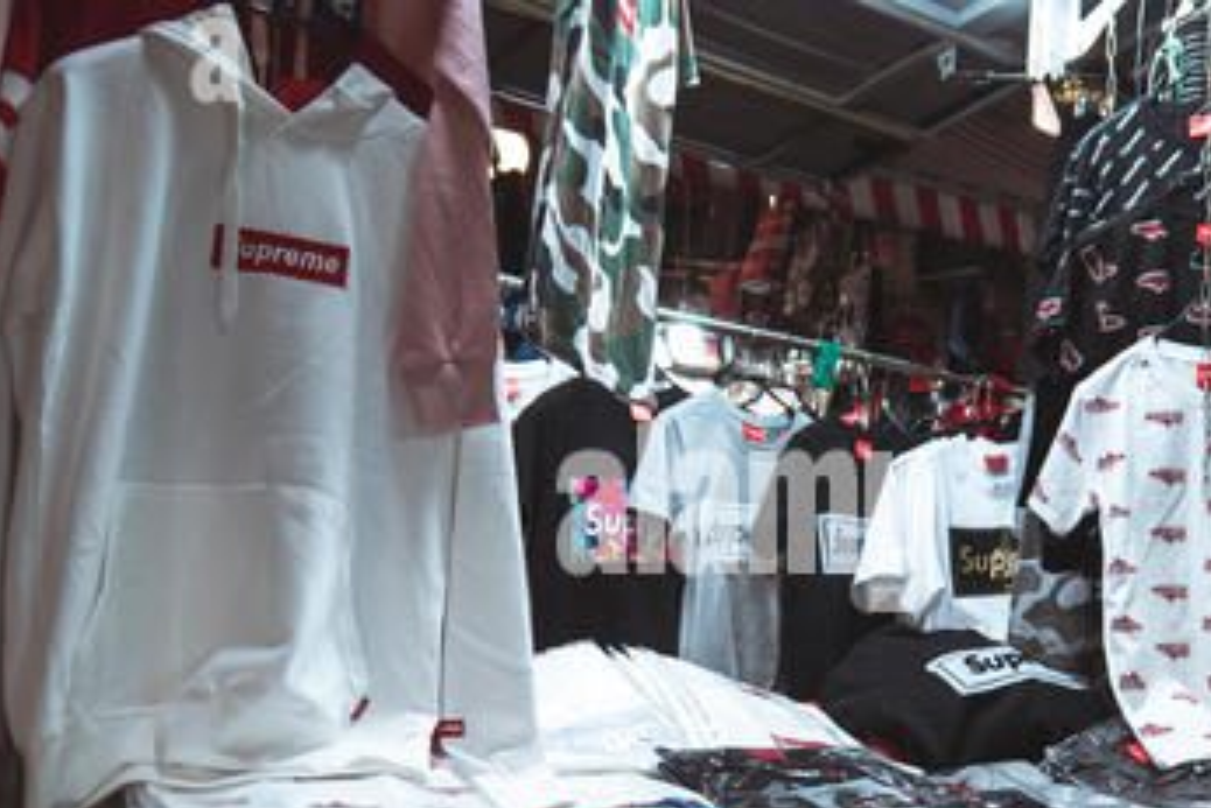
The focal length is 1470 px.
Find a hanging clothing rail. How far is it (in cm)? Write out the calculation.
Position in the image: (796, 341)
Endpoints: (502, 278), (1020, 393)
Size in the image = √((1020 - 502)² + (393 - 278)²) = 531 px
True size ≈ 106.4 cm
Depth = focal length × true size / size in the image = 1470 × 106.4 / 531 = 294.6 cm
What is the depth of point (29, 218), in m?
1.43
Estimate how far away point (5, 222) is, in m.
1.43
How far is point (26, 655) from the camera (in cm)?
138.0
